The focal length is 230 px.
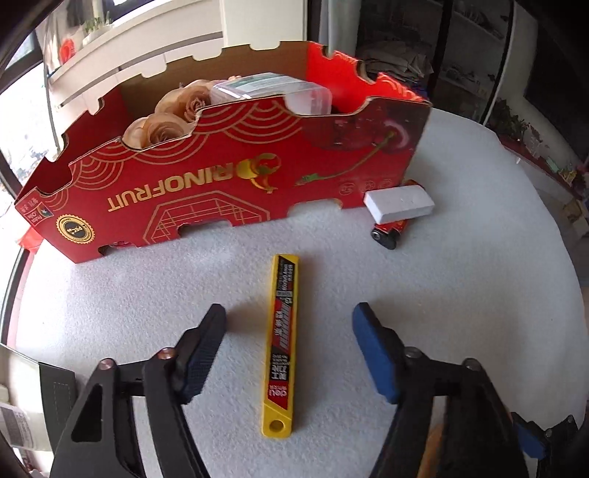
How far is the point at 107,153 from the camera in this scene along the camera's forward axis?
0.08 metres

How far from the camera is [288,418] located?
0.289ft

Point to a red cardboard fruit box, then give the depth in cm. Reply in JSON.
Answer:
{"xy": [221, 191], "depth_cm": 12.4}

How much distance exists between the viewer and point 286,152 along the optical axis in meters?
0.11

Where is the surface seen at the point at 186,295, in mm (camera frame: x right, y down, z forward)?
(-65, 28, 130)

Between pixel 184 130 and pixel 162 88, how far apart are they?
17.0cm

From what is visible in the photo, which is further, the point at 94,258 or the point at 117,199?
the point at 94,258

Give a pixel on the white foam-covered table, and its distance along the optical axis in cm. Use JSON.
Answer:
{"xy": [479, 294], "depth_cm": 12.4}

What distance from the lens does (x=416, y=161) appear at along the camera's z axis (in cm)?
19.9

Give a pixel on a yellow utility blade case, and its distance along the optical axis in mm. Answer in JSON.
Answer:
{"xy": [282, 342], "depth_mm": 108}

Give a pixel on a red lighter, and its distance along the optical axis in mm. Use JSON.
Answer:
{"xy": [390, 228], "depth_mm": 142}

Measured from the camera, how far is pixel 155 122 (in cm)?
13.7

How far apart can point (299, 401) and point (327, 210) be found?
128 millimetres

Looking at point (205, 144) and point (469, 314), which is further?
point (469, 314)

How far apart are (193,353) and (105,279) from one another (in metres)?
0.12

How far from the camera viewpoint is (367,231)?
6.03 inches

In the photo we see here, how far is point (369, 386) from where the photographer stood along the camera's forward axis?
0.10 meters

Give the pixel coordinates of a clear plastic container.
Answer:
(279,89)

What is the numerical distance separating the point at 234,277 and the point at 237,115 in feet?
0.30

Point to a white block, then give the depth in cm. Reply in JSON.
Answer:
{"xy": [399, 202], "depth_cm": 14.2}

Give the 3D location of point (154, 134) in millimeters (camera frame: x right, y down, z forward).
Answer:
(-104, -90, 135)

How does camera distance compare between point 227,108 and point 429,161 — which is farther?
point 429,161

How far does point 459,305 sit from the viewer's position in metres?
0.12
